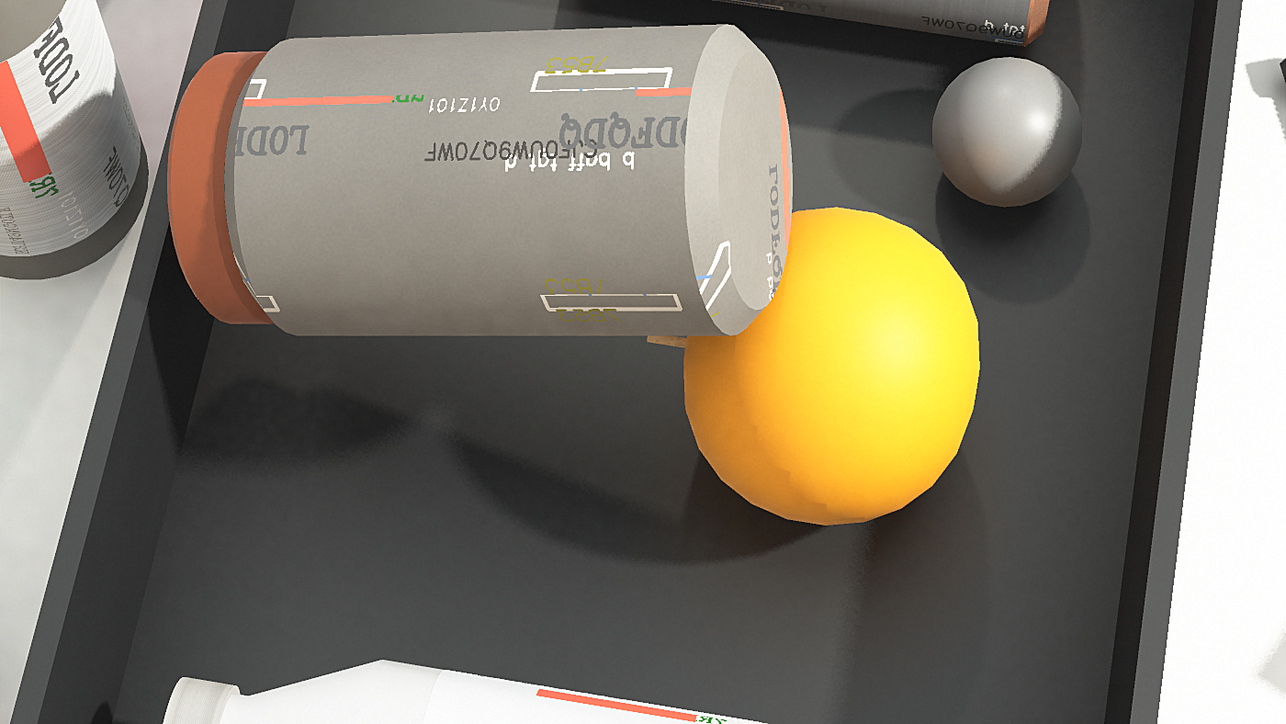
direct distance the ball at pixel (1007, 131)–the jar at pixel (486, 183) (millimeters): 168
width of the ball in scene (millimeters): 39
the jar_width (millimeters): 71
viewer distance to the ball (millimeters): 837
longest side of the jar (millimeters): 149
